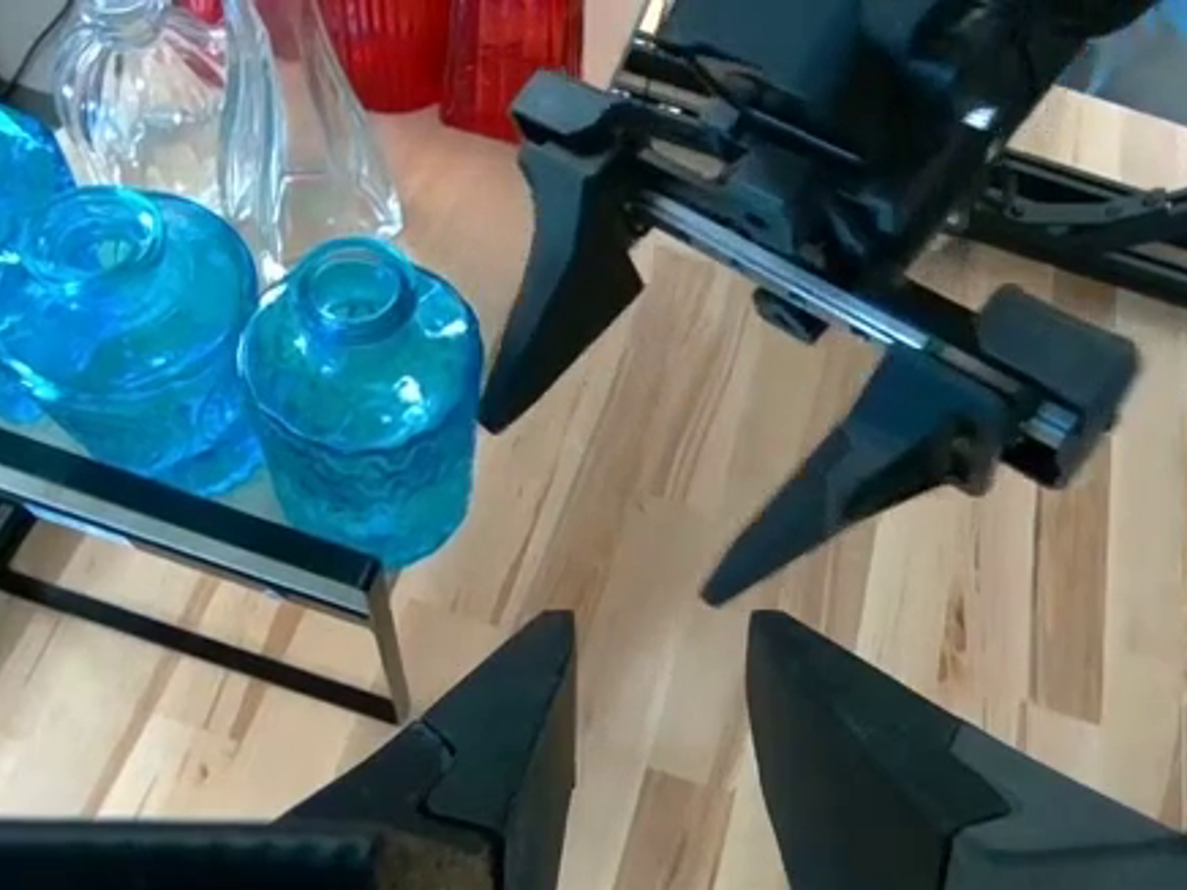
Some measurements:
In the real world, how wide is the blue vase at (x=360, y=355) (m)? Probably around 0.057 m.
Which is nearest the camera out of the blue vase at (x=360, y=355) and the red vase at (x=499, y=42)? That's the blue vase.
